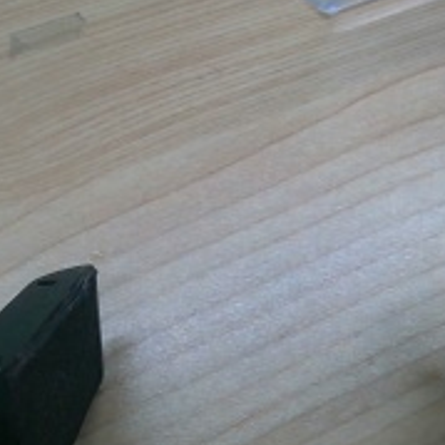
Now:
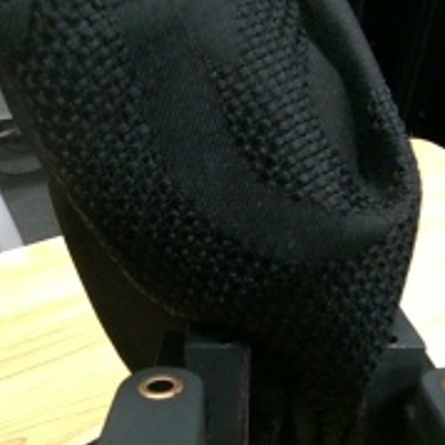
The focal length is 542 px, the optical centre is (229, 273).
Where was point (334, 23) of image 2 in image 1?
moved
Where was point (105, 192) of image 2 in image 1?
moved
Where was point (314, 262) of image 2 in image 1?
moved
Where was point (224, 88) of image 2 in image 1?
moved
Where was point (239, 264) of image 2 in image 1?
moved
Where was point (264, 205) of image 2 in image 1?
moved
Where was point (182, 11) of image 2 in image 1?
moved
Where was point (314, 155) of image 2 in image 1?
moved
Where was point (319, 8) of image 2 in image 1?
moved
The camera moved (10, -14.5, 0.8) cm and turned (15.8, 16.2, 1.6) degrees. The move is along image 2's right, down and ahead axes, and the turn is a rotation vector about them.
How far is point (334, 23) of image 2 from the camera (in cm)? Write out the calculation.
Same point in image 1: it moved, so can't triangulate
Depth ≈ 7.2 cm
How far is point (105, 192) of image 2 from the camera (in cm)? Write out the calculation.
Same point in image 1: it moved, so can't triangulate
Depth ≈ 6.7 cm
